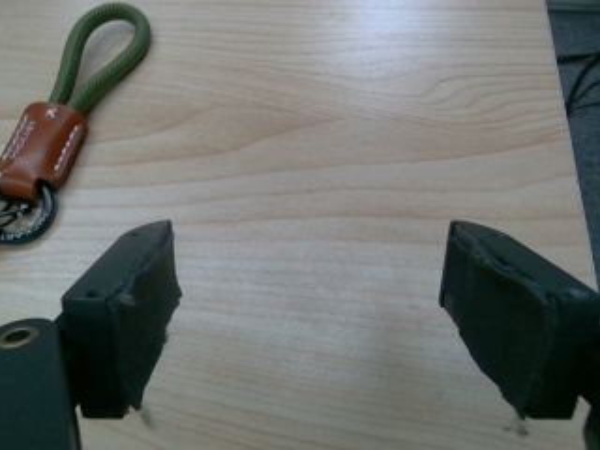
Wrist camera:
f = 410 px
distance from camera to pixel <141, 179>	155 mm.
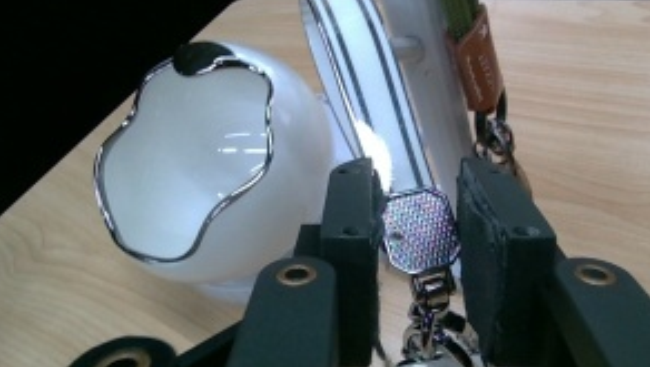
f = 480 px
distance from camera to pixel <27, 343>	341 mm.
